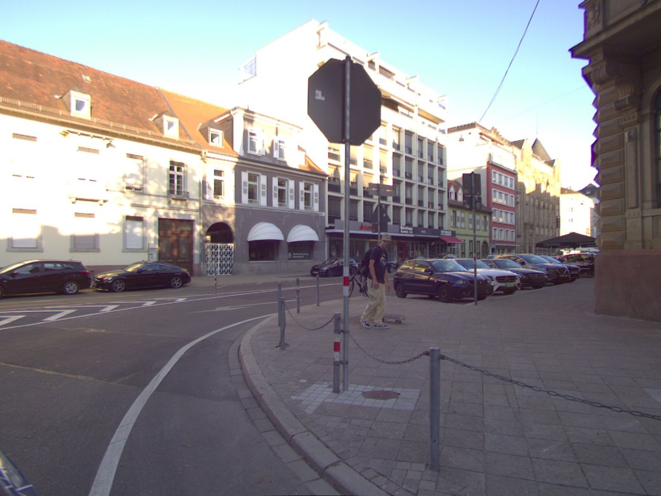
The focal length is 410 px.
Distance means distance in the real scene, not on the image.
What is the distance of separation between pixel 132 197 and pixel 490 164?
56320 millimetres

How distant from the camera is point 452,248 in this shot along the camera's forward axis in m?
55.6

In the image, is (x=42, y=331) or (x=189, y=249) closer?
(x=42, y=331)

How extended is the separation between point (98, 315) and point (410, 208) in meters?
40.1

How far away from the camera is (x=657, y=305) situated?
7.66 m

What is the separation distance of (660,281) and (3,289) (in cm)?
2040

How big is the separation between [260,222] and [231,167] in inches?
179

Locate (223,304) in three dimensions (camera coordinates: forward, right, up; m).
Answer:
(13.79, -3.61, -1.86)

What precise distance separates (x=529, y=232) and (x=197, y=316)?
77.3 m

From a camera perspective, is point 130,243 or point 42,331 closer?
point 42,331

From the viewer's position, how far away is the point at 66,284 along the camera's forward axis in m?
17.3

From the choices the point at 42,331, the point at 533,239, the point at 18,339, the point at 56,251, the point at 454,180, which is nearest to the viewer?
the point at 18,339

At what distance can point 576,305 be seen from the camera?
10583 millimetres

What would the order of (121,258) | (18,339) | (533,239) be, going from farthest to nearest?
(533,239) → (121,258) → (18,339)

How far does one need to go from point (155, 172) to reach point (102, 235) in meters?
4.98

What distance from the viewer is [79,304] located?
46.0 ft

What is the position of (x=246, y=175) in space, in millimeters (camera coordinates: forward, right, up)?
(30176, -6178, 5189)

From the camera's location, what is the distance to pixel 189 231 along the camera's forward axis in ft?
89.5

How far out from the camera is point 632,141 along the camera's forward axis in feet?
26.7

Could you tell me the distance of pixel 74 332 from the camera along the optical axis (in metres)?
8.74

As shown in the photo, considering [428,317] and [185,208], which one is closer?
[428,317]

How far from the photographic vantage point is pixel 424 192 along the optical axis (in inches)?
2003

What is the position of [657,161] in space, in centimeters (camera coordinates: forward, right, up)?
(783, 605, 155)
